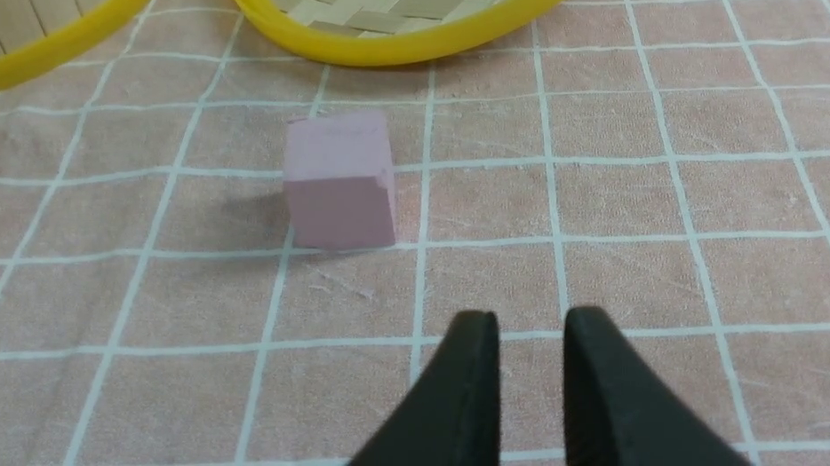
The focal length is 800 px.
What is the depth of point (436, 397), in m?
0.089
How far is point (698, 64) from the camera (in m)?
0.362
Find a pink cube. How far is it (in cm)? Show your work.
Pixel: (339, 149)
Edge pixels: (334, 115), (344, 249)
Span in the image = √((344 - 334)² + (249 - 115)²) = 134 px
Actual span ≈ 4.7 cm
Depth = focal length × actual span / span in the image = 800 × 4.7 / 134 = 28.1 cm
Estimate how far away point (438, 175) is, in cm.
31.3
